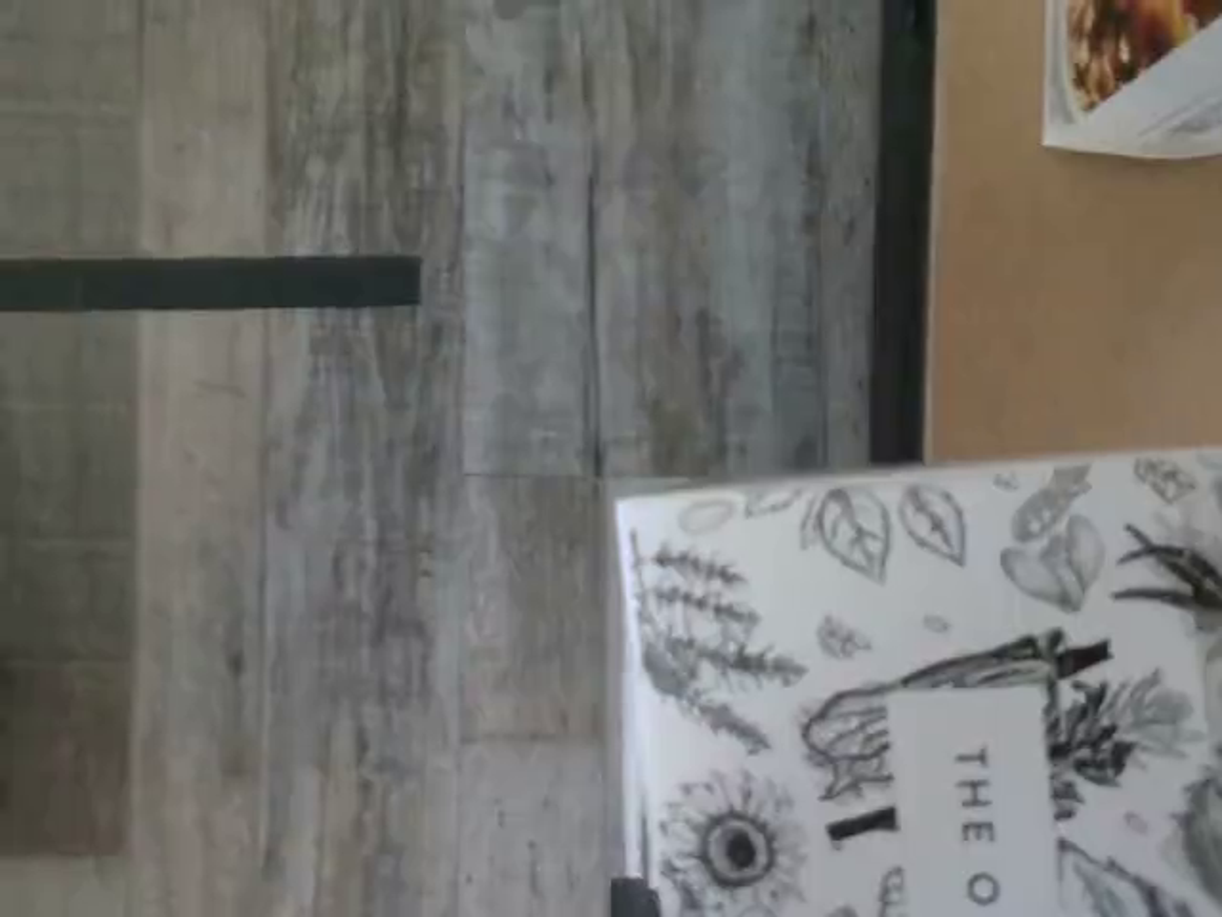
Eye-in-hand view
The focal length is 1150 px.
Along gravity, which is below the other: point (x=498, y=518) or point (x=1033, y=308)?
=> point (x=498, y=518)
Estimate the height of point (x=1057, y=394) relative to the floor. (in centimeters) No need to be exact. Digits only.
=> 7
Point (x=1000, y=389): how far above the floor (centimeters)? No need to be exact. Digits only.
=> 7
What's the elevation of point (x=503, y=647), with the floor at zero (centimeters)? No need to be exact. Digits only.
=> 0
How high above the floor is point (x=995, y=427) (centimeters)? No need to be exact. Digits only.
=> 7
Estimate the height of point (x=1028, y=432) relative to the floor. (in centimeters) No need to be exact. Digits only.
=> 7
